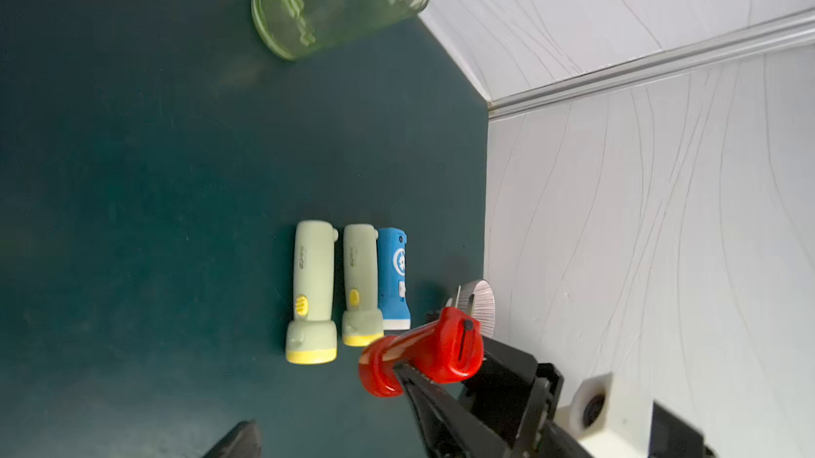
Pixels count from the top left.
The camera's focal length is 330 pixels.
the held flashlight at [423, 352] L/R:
right
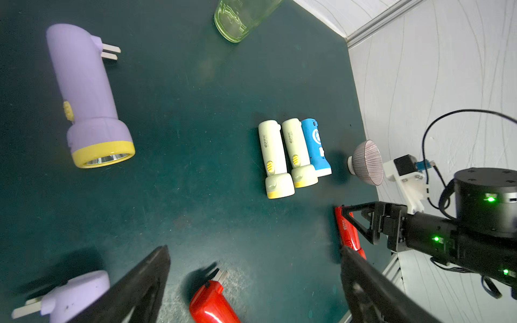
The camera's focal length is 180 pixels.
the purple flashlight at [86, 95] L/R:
left
